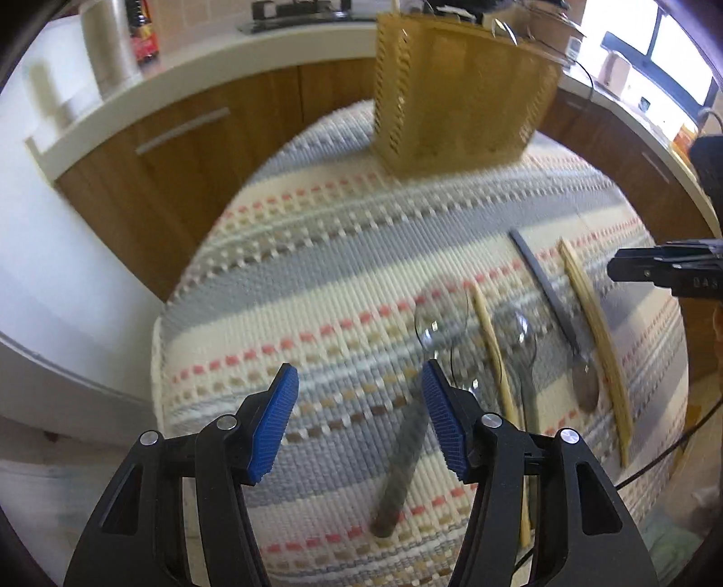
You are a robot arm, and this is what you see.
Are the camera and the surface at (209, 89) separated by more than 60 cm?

No

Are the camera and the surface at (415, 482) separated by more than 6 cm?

Yes

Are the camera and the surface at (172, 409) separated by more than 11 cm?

Yes

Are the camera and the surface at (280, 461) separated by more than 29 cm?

No

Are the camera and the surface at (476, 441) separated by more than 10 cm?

No

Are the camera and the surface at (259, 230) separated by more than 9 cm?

Yes

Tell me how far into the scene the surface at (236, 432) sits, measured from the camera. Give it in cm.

7 cm

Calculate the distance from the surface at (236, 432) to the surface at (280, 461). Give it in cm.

8 cm

